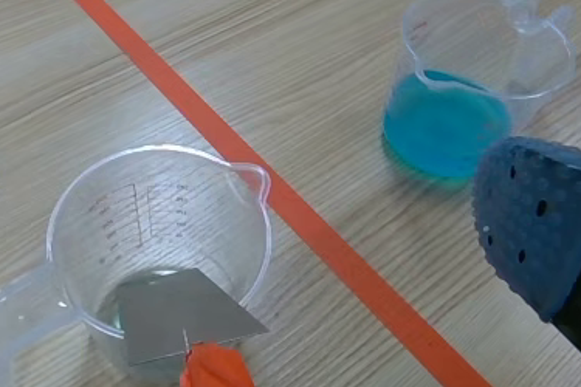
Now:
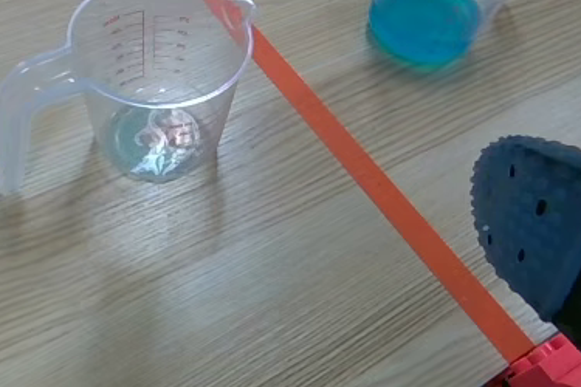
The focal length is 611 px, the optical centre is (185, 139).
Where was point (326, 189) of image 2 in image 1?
[369, 360]
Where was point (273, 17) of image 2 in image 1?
[276, 141]
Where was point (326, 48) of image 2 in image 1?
[341, 172]
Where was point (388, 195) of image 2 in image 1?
[442, 358]
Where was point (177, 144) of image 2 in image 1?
hidden
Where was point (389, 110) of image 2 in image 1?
[425, 243]
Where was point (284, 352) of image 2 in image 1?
out of view
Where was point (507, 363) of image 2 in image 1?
out of view
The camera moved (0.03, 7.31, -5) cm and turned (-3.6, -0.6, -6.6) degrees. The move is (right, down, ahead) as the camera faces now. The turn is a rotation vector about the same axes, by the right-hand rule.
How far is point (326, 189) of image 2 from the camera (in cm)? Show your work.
In image 1: (369, 360)
Lens distortion: small
Corrected for the turn = (369, 360) rotated by (3.6, 0.6, 6.6) degrees = (348, 338)
Shift in y = 338 - 189 = 149 px
Pixels from centre = 338 - 139 = 199 px
Depth = (focal length × move down - pixels from centre × move ahead) / shift = (611 × 7.31 - 199 × (-5)) / 149 = (4466.41 - (-995)) / 149 = 5461.41 / 149 = 36.7 cm
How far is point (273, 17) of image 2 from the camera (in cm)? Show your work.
In image 1: (276, 141)
Lens distortion: small
Corrected for the turn = (276, 141) rotated by (3.6, 0.6, 6.6) degrees = (284, 113)
Shift in y = 113 - 17 = 96 px
Pixels from centre = 113 - 139 = -26 px
Depth = (focal length × move down - pixels from centre × move ahead) / shift = (611 × 7.31 - (-26) × (-5)) / 96 = (4466.41 - 130) / 96 = 4336.41 / 96 = 45.2 cm
